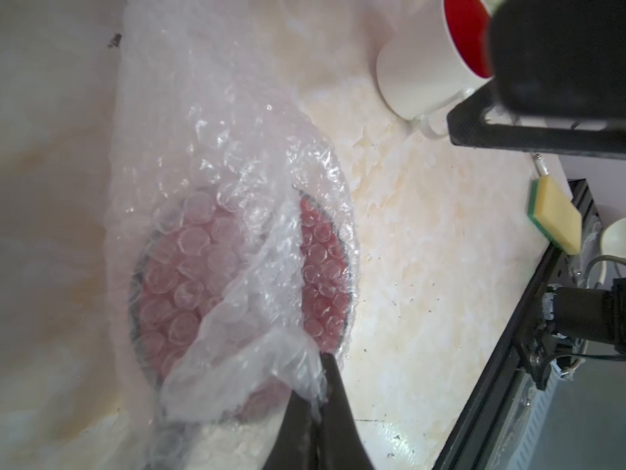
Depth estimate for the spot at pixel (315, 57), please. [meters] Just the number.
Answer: 0.237
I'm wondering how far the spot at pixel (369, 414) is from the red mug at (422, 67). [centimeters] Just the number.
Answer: 28.0
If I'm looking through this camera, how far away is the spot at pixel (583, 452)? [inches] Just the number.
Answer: 15.9
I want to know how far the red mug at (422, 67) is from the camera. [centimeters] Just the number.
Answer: 22.1
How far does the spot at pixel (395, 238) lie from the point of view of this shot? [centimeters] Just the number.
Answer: 26.3
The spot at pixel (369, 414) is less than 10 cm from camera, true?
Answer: No.
